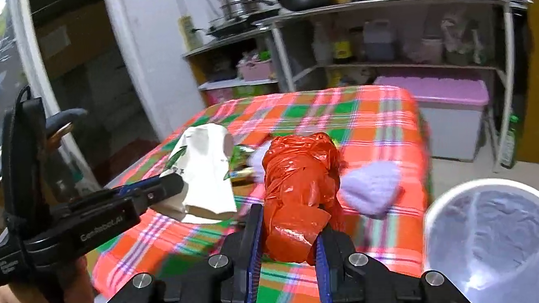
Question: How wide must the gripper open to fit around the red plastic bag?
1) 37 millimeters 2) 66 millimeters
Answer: 1

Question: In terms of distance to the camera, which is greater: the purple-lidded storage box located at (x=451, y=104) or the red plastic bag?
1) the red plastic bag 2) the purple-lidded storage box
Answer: 2

